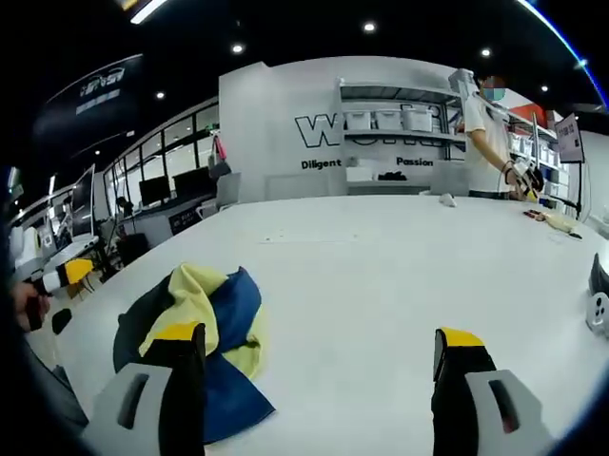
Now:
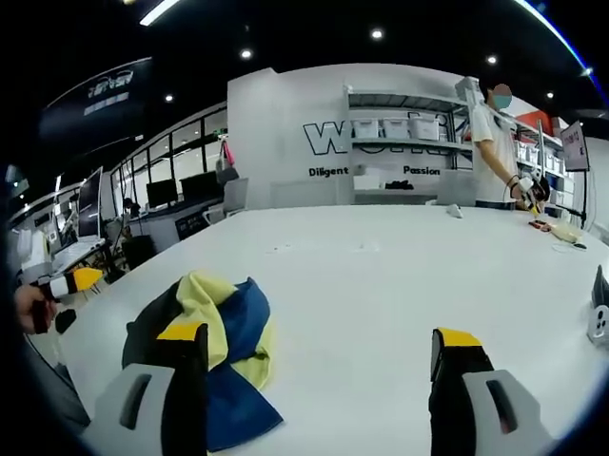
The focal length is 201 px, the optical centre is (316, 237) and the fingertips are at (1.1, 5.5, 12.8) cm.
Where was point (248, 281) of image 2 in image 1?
[240, 271]
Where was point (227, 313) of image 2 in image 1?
[218, 302]
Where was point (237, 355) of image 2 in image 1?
[228, 344]
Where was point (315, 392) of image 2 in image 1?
[308, 381]
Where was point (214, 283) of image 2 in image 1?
[206, 273]
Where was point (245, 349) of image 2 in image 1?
[235, 337]
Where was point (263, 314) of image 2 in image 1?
[254, 303]
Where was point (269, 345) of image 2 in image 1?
[260, 333]
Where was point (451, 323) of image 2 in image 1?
[450, 321]
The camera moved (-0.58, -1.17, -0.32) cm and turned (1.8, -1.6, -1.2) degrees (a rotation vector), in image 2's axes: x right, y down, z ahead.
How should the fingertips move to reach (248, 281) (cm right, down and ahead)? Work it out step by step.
Match in image 1: (240, 271)
Lens distortion: small
With the camera's turn undone = (240, 271) rotated by (-1.8, 1.6, 1.2) degrees = (245, 276)
Shift in y = 276 - 281 = -5 px, too small to triangulate
Depth ≈ 32.7 cm
Right of the camera ≈ -11.6 cm
Down from the camera ≈ 7.6 cm
Offset = (right, down, depth) - fingertips = (-11.6, 7.6, 32.7) - (1.1, 5.5, 12.8) = (-12.7, 2.1, 19.9) cm
Between the fingers? no
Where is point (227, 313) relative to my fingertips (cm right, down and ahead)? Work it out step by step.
Match in image 1: (218, 302)
Lens distortion: too large to triangulate
Depth ≈ 25.6 cm
Right of the camera ≈ -12.8 cm
Down from the camera ≈ 11.1 cm
Offset = (right, down, depth) - fingertips = (-12.8, 11.1, 25.6) - (1.1, 5.5, 12.8) = (-13.9, 5.6, 12.8) cm
Between the fingers? no
